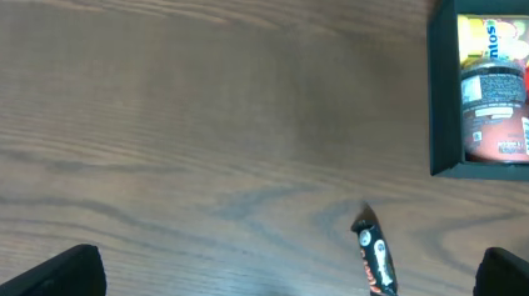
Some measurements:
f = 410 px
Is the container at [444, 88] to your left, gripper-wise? No.
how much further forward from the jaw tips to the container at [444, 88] Roughly 32.1 centimeters.
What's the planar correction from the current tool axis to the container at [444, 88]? 16.4 centimeters right, 7.7 centimeters down.
